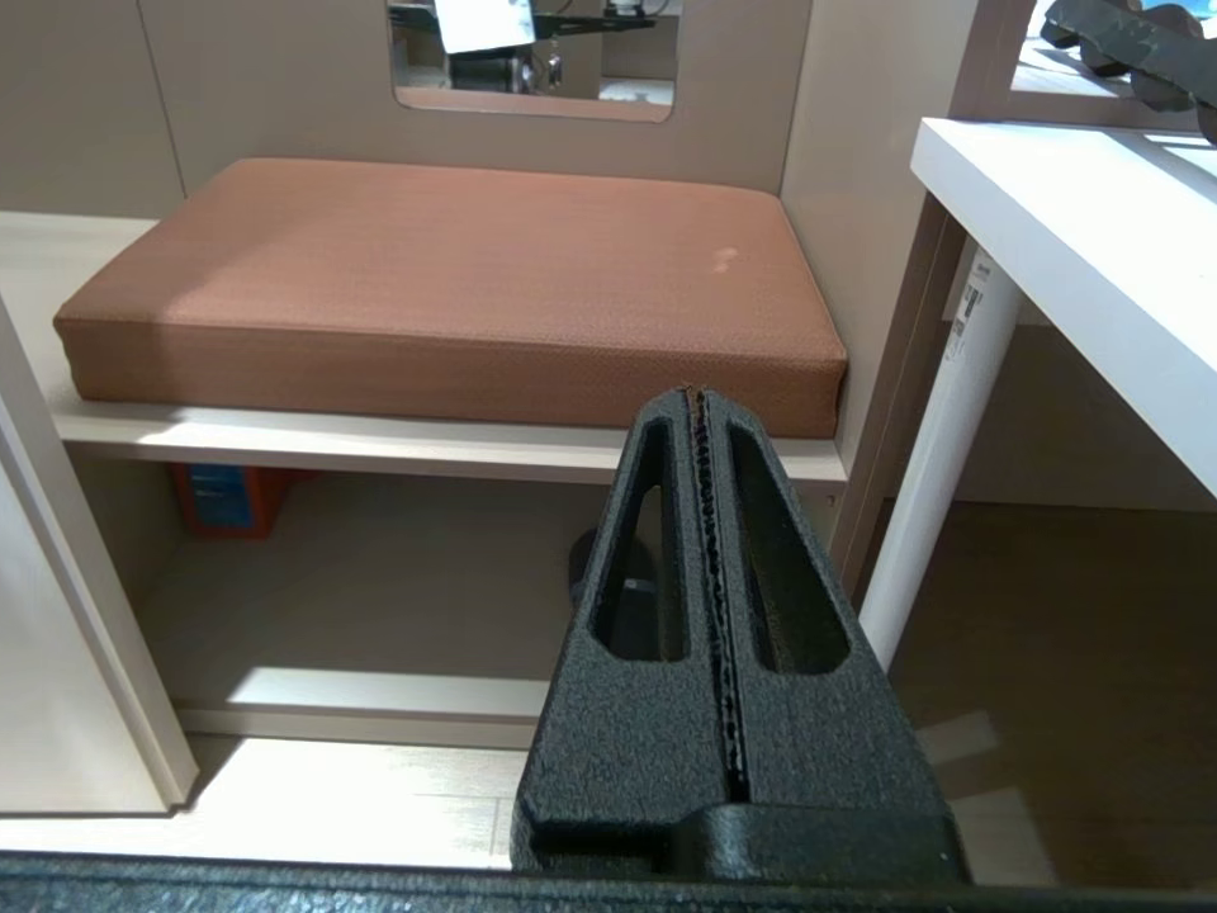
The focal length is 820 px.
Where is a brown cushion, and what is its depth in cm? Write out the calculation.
Pixel: (458, 287)
Edge pixels: (95, 274), (830, 314)
Span in pixels = √((830 - 95)² + (314 - 274)²) = 736 px
True span ≈ 65.5 cm
Depth = focal length × true span / span in pixels = 820 × 65.5 / 736 = 73.0 cm
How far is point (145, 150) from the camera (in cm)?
101.4
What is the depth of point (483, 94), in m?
1.016
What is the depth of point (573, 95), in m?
1.026
